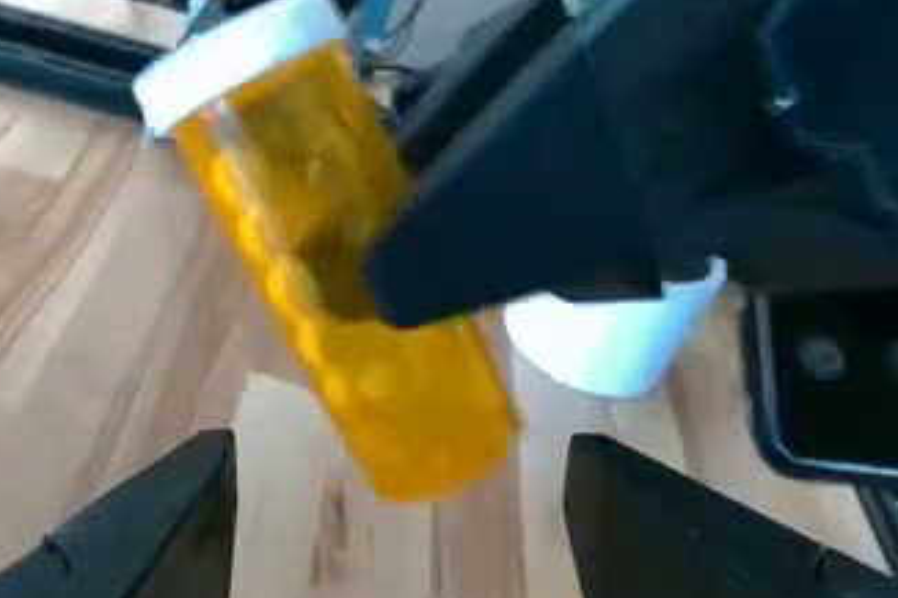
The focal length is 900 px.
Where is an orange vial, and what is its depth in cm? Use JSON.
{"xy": [260, 103], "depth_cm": 11.7}
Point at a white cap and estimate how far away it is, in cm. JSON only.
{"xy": [290, 26], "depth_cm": 11.8}
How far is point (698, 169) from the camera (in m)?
0.116
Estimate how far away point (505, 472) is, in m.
0.417
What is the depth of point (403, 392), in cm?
12.7
